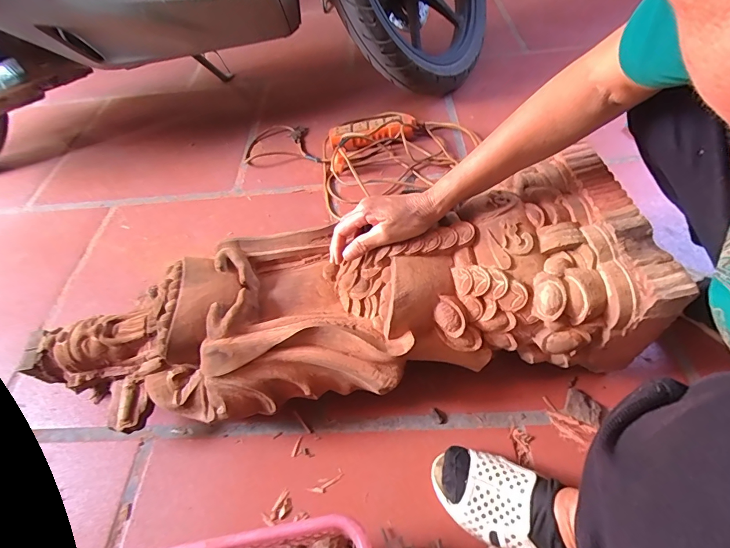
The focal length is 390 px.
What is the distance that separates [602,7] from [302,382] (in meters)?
1.595

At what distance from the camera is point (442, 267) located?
46.2 centimetres

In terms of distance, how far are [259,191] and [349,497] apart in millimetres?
647

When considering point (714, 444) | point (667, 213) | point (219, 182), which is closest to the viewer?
point (714, 444)

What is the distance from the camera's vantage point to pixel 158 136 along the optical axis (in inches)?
41.59

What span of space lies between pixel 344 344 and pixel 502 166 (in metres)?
0.272

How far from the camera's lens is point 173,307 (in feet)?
1.556

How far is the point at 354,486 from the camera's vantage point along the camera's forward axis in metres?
0.496

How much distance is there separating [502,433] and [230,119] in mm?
996

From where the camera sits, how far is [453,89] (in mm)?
1038

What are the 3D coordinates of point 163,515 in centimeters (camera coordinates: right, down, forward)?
(-25.5, 30.5, 49.6)

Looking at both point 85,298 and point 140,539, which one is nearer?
point 140,539

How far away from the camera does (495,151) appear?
433mm

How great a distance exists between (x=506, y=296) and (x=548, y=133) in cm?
17.9

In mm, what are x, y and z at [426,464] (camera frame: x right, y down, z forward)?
(79, 245, 505)

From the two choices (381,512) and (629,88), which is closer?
(629,88)

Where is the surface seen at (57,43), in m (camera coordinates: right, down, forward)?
(-0.547, -0.410, 0.698)

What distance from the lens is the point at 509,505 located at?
0.429 metres

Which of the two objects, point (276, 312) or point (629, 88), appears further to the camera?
point (276, 312)

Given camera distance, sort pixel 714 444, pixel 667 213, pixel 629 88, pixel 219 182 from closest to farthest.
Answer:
pixel 714 444, pixel 629 88, pixel 667 213, pixel 219 182

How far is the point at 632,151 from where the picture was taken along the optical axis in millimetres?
814

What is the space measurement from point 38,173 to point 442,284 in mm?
1038

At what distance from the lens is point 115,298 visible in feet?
2.386
